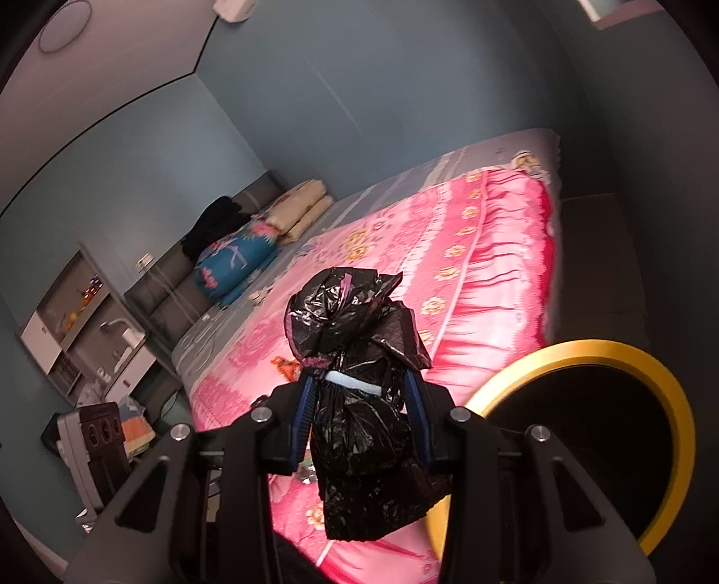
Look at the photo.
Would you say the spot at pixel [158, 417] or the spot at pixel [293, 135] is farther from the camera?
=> Of the spot at pixel [158, 417] and the spot at pixel [293, 135], the more remote from the camera is the spot at pixel [293, 135].
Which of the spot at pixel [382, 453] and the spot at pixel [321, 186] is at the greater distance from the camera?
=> Of the spot at pixel [382, 453] and the spot at pixel [321, 186], the more distant from the viewpoint is the spot at pixel [321, 186].
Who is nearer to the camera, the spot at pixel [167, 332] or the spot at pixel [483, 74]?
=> The nearer to the camera, of the spot at pixel [167, 332] and the spot at pixel [483, 74], is the spot at pixel [483, 74].
